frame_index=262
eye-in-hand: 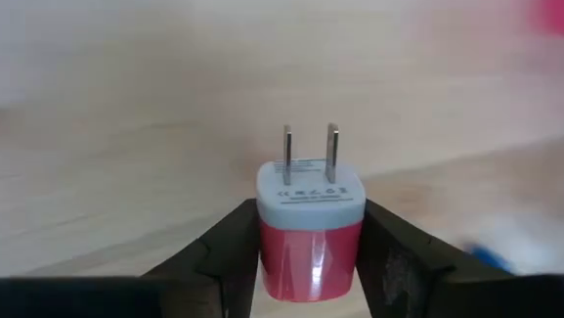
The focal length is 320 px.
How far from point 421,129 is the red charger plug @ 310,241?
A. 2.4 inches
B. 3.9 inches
B
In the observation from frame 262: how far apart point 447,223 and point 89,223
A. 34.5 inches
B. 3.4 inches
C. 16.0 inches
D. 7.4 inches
D
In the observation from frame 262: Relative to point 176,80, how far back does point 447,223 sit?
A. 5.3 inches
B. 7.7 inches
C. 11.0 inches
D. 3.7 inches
D
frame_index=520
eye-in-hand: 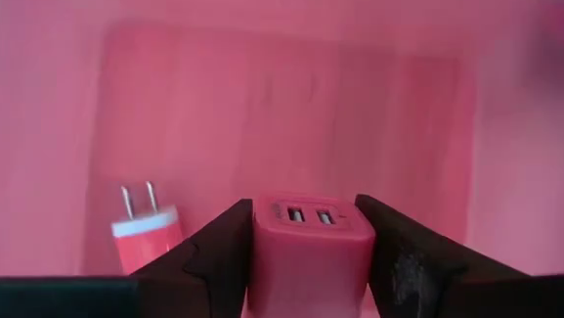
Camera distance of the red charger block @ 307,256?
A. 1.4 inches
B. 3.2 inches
B
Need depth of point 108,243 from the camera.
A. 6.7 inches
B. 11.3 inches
A
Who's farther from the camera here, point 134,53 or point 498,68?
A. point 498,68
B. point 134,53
A
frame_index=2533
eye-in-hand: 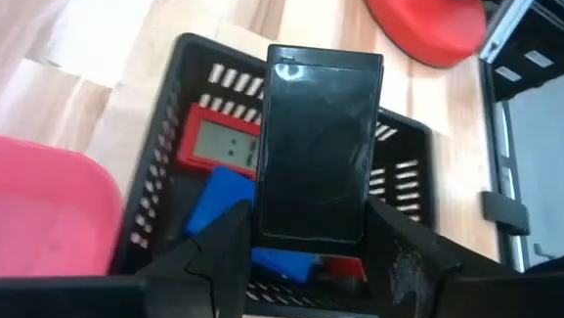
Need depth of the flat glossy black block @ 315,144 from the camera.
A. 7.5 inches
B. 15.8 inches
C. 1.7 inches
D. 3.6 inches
D
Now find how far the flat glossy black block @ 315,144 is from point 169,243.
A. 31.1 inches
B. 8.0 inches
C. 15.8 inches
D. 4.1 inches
D
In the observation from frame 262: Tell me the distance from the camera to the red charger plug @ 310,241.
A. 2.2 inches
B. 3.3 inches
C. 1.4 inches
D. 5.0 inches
B
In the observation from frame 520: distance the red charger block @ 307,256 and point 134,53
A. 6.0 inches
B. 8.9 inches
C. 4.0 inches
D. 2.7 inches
A
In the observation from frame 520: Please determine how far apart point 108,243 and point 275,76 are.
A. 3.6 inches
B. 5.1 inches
B
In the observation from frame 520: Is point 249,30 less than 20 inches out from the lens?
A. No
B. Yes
B
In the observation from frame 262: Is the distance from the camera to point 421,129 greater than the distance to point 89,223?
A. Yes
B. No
A
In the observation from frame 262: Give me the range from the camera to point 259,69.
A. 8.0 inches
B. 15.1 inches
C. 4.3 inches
C
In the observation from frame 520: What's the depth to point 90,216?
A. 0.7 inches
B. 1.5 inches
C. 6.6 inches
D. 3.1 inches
C
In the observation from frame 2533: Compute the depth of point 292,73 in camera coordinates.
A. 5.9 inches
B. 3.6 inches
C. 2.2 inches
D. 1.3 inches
B
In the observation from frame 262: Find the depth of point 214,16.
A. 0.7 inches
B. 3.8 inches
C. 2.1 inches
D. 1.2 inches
B
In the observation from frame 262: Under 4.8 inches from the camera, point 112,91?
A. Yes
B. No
A
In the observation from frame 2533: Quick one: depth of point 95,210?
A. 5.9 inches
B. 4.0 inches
A
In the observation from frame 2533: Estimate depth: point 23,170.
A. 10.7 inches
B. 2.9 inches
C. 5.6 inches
C
